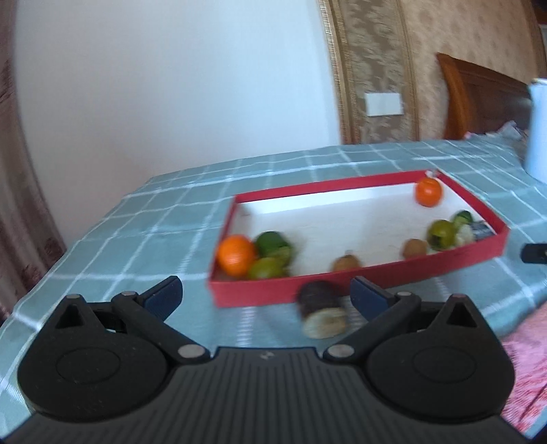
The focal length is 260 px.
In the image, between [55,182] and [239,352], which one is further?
[55,182]

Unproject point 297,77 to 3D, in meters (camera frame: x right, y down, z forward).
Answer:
(0.115, -0.509, 0.831)

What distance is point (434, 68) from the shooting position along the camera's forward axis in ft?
2.85

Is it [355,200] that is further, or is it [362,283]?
[355,200]

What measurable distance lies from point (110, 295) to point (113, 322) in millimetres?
217

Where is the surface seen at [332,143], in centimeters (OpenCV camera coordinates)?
(25.3, -28.0, 93.3)

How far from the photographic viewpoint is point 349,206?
1.133 feet

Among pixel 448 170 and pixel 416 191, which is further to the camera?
pixel 448 170

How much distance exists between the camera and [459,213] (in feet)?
0.76

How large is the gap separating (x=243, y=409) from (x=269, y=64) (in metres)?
0.95

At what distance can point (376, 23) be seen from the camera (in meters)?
0.70

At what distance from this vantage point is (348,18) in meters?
0.68

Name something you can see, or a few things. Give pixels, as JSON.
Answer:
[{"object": "shallow red tray", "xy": [376, 276]}]

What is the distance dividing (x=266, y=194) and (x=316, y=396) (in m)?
0.33

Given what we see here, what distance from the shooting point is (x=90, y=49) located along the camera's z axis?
61.0 cm

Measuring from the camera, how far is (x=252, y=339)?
0.609ft

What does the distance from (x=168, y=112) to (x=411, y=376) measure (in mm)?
923

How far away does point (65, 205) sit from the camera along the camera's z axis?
80.2 cm
